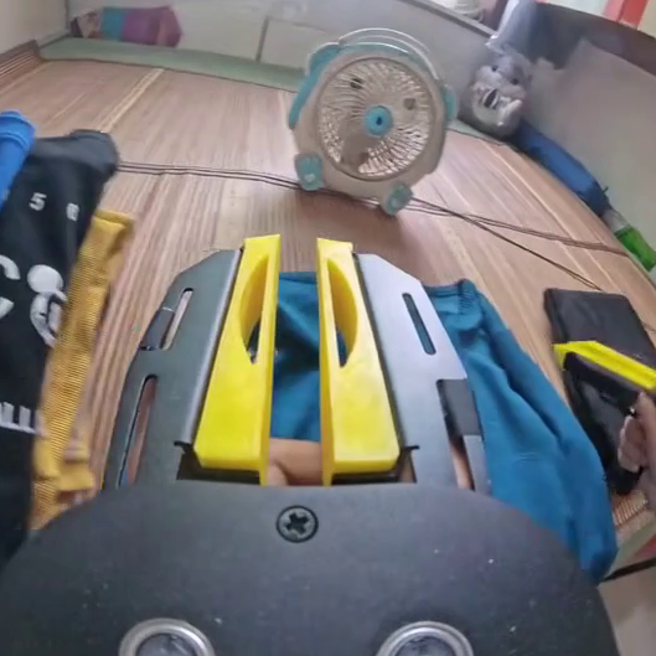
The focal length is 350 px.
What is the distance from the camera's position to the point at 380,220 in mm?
693

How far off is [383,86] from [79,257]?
0.61 metres

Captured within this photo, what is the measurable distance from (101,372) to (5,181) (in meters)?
0.23

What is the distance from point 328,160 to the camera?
0.63 metres

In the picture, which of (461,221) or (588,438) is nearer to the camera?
(588,438)

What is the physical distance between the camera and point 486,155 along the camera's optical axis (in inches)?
49.46

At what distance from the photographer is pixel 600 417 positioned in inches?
17.89

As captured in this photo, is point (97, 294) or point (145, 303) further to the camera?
point (145, 303)

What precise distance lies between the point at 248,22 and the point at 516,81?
4.630 feet

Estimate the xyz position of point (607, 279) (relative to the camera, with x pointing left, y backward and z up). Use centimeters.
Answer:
(-85.9, -87.7, 10.5)

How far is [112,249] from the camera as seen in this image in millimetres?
280

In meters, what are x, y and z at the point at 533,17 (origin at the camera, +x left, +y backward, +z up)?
(-1.012, -1.029, 1.357)

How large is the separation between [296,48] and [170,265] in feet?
5.04

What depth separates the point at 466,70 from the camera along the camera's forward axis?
1492mm

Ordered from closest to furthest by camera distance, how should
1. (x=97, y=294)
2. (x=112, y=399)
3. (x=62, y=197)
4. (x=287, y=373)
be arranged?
(x=62, y=197)
(x=97, y=294)
(x=112, y=399)
(x=287, y=373)

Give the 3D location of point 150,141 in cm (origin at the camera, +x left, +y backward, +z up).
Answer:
(40.0, -64.2, 40.5)

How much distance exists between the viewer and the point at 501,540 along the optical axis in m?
0.05

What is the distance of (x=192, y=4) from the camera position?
1058 mm

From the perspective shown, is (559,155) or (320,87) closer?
(320,87)

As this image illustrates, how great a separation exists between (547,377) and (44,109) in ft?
4.35

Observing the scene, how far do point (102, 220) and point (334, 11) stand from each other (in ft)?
5.57

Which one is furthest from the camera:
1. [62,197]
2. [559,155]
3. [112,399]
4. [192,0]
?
[559,155]

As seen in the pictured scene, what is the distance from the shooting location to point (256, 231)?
54.9cm
